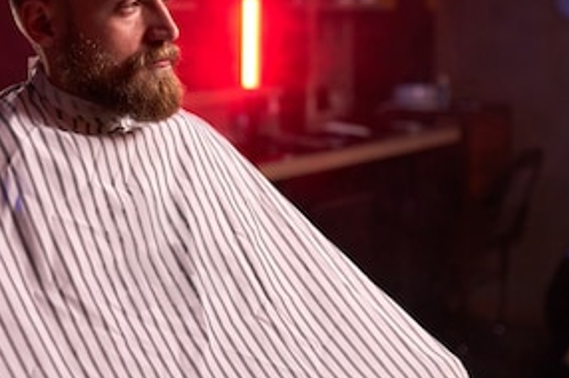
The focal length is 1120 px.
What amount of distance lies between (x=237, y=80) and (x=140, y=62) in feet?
7.27

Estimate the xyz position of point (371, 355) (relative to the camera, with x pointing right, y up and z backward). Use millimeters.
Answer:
(122, -236, -1635)

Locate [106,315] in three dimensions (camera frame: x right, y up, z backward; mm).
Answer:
(-239, -170, -1505)

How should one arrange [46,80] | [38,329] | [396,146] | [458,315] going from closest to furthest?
[38,329] < [46,80] < [396,146] < [458,315]

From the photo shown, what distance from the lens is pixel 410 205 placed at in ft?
14.6

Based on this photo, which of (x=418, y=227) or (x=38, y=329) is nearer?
(x=38, y=329)

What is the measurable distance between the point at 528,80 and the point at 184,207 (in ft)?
11.4

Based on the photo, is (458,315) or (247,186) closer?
(247,186)

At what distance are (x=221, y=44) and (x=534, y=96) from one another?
166 centimetres

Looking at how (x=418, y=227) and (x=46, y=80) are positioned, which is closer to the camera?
(x=46, y=80)

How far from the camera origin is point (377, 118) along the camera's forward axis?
173 inches

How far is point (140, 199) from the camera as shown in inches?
65.2

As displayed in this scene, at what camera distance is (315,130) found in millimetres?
4069

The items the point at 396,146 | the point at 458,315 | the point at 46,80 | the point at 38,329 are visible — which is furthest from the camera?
the point at 458,315

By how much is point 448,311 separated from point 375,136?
1.06 meters

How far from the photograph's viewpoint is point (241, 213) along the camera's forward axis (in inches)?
69.4

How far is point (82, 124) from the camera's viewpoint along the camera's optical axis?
1.68m

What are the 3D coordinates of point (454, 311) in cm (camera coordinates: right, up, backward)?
(71, -51, -478)

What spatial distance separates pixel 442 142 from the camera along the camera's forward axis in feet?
14.0

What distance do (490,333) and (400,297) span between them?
478 millimetres

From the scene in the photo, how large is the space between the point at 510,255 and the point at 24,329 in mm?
3859

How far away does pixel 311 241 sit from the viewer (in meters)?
1.78

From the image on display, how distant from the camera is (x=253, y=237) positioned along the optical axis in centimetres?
173
